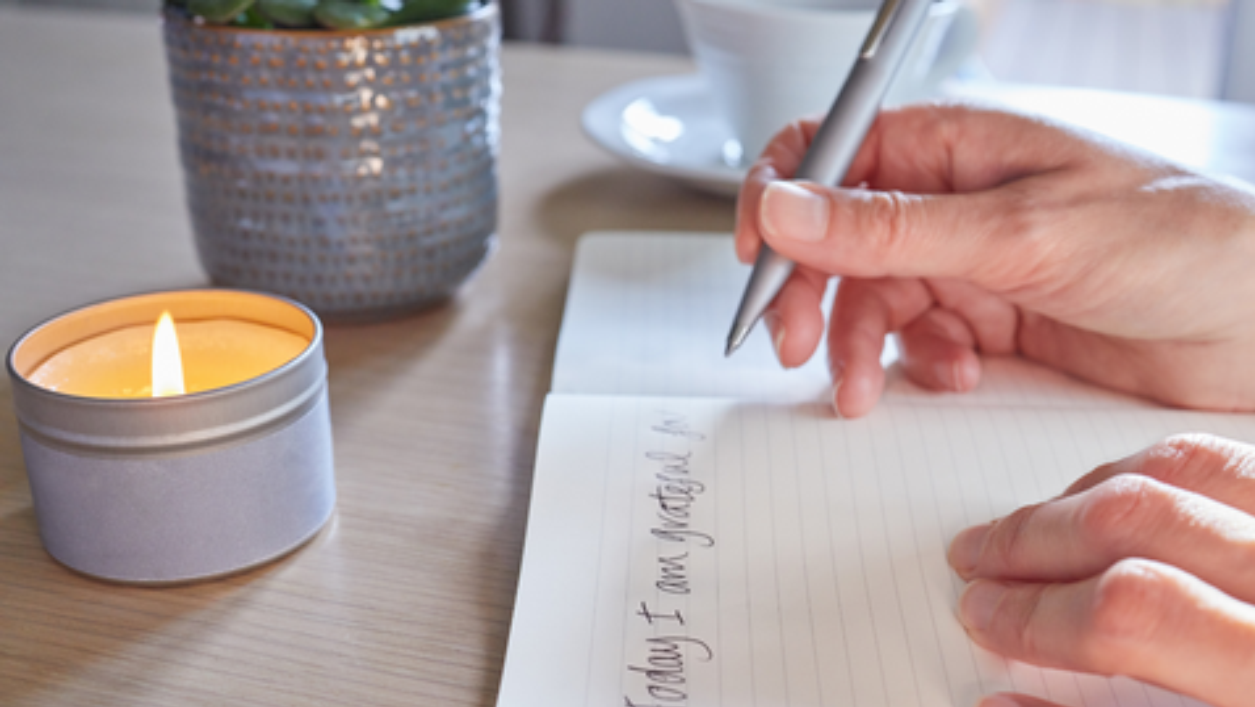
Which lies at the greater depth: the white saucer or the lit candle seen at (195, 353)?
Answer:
The white saucer.
